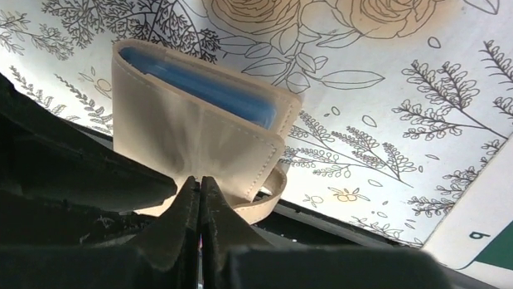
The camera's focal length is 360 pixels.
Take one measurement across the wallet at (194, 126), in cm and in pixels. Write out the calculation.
True span ≈ 5.4 cm
Edge pixels: (175, 180), (218, 65)
Apparent span = √((218 − 175)² + (180 − 65)²) = 123 px
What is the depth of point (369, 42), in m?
0.116
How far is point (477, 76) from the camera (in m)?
0.111
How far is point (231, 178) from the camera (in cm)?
14.6
